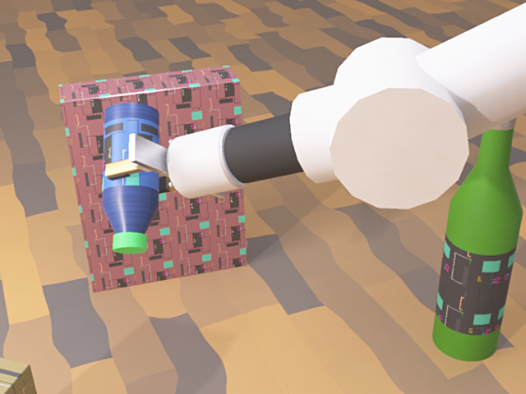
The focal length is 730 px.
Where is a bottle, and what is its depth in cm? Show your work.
Pixel: (479, 253)
Edge pixels: (445, 232), (516, 243)
Size in the image = √((516 - 445)² + (243 - 232)²) = 72 px
Physical size ≈ 7.3 cm
Distance = focal length · physical size / size in the image = 730 · 7.3 / 72 = 74.0 cm
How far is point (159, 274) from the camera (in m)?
0.98
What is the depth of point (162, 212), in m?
0.93
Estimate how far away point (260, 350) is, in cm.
86.3
